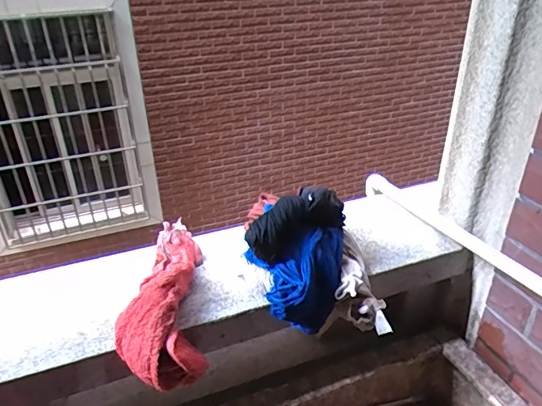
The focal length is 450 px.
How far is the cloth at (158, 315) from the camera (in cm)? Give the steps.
Endpoints: (164, 222), (172, 389)
Real size ≈ 22.4 cm
Size in pixels = √((172 − 164)² + (389 − 222)²) = 167 px
Distance = focal length × real size / size in pixels = 450 × 22.4 / 167 = 60.4 cm
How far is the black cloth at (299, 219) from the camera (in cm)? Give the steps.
Endpoints: (248, 245), (338, 197)
Real size ≈ 13.6 cm
Size in pixels = √((338 − 248)² + (245 − 197)²) = 102 px
Distance = focal length × real size / size in pixels = 450 × 13.6 / 102 = 60.0 cm
